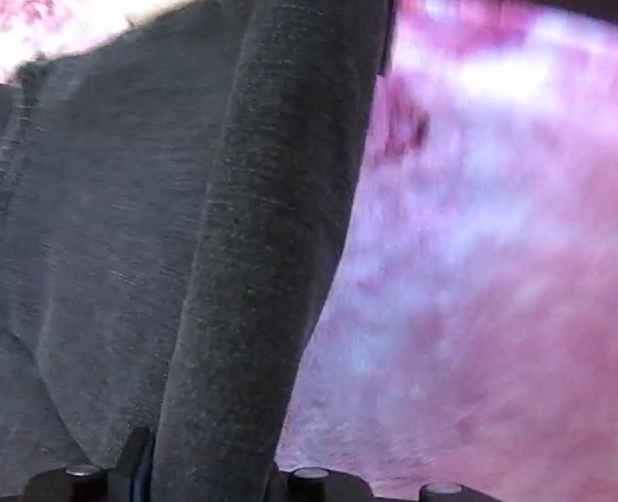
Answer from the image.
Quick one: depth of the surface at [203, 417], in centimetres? 10.8 centimetres.
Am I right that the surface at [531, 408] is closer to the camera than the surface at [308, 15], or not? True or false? False.
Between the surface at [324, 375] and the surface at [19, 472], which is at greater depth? The surface at [19, 472].
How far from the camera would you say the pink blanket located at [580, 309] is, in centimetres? 24.2 centimetres.
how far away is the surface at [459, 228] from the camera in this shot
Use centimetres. 27.4 centimetres.
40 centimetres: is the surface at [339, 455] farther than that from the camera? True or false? False.
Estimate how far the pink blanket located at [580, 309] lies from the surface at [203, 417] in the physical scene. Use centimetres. 19.1 centimetres.
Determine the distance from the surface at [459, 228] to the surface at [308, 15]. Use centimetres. 17.3 centimetres.
